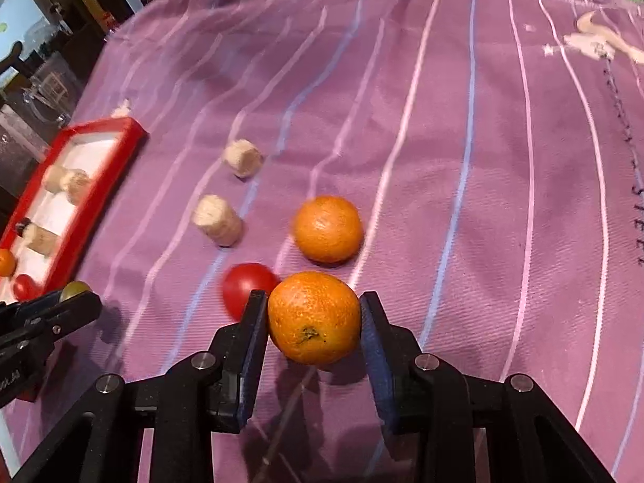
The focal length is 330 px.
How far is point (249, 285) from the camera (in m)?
0.150
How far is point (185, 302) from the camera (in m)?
0.183
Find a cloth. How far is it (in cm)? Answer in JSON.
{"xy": [521, 137], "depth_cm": 17.0}
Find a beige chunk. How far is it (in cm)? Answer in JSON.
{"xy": [214, 216], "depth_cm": 17.7}
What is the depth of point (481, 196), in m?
0.160
